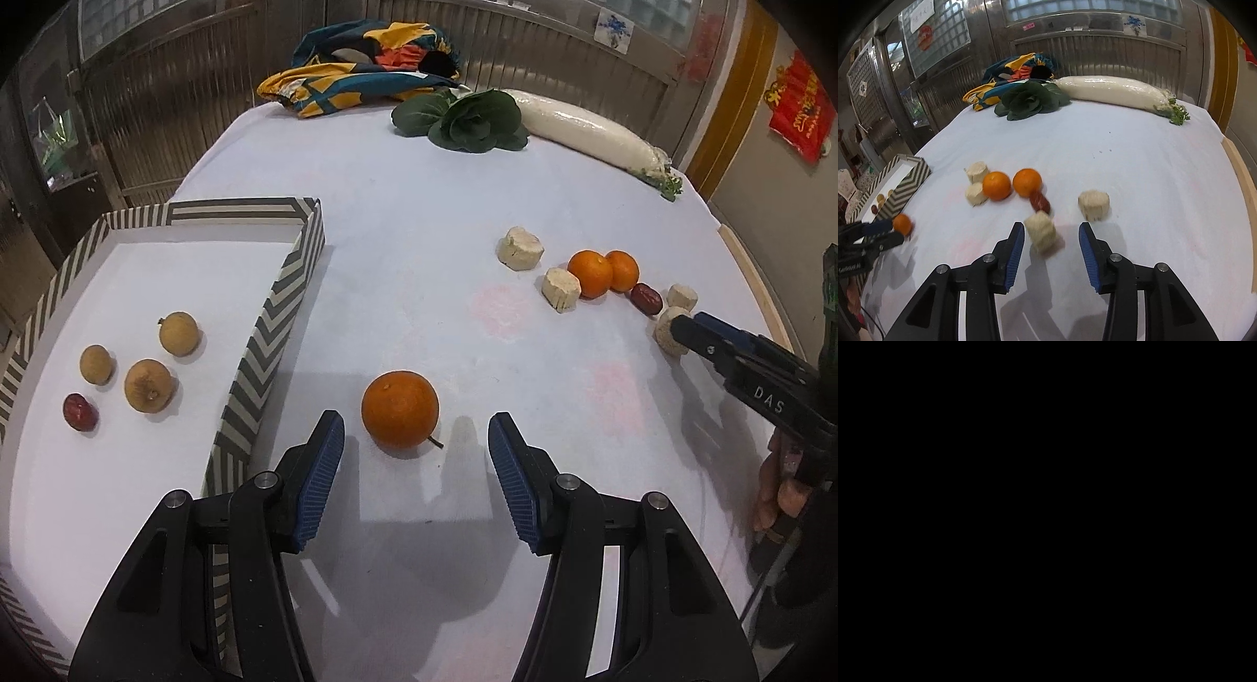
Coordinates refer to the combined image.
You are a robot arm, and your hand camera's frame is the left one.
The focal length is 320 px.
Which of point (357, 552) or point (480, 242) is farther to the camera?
point (480, 242)

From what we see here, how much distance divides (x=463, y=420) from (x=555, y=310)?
0.10 metres

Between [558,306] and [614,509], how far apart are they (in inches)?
5.74

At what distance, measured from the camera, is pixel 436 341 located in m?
0.17

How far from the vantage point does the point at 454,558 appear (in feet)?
0.37

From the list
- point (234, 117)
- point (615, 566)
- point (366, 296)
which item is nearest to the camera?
point (615, 566)

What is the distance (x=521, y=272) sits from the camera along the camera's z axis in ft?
0.68

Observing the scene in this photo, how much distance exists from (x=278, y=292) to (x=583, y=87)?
69.7cm

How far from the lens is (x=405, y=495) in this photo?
127 millimetres

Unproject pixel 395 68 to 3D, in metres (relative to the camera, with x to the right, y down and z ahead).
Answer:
(-0.028, -0.395, 0.344)

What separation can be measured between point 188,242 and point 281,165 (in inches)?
5.13

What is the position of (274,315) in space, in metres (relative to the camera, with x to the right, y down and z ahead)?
(-0.064, -0.012, 0.136)

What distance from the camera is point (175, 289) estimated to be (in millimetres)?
171

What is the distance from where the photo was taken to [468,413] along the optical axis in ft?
0.49

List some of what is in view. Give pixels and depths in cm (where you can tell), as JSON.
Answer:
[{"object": "lone orange", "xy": [400, 416], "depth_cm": 11.9}, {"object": "striped tray", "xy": [273, 309], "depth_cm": 13.3}, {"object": "red date", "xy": [79, 411]}]

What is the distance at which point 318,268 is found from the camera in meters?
0.19

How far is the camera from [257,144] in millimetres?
299

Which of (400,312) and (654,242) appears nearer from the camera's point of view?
(400,312)
